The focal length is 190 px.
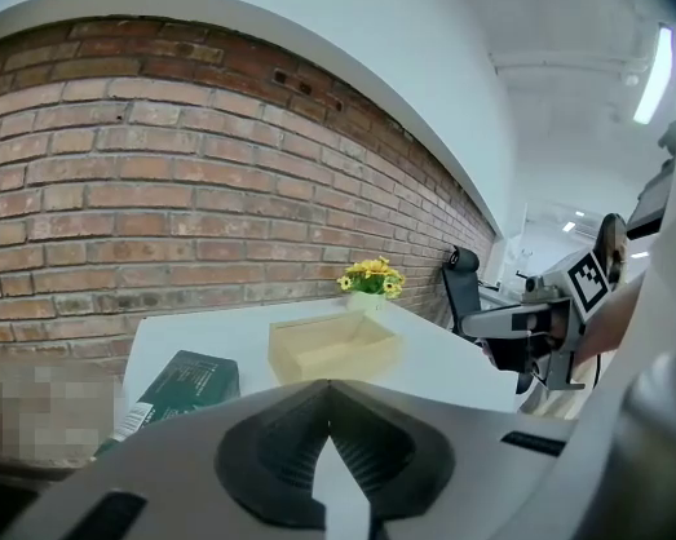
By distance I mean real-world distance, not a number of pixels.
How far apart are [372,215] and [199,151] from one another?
22.71 inches

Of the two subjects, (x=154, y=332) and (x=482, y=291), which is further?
(x=482, y=291)

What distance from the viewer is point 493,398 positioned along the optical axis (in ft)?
0.961

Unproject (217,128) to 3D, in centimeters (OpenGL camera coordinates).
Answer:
(-26.3, 32.4, -34.6)

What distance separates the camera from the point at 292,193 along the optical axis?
1.662ft

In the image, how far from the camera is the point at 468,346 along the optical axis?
495 millimetres

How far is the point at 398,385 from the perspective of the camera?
0.317 metres

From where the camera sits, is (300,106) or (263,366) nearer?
(263,366)

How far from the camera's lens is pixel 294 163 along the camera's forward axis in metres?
0.485

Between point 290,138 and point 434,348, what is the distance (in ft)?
2.202

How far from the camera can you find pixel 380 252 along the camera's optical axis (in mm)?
810

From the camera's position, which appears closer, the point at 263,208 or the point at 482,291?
the point at 263,208

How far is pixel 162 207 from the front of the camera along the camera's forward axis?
32.0 cm

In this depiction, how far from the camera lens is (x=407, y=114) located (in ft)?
1.812

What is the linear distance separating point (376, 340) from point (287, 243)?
1.142ft

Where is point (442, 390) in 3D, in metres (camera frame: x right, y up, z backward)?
(0.206, -0.230, -0.312)

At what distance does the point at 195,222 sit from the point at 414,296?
1.125 m
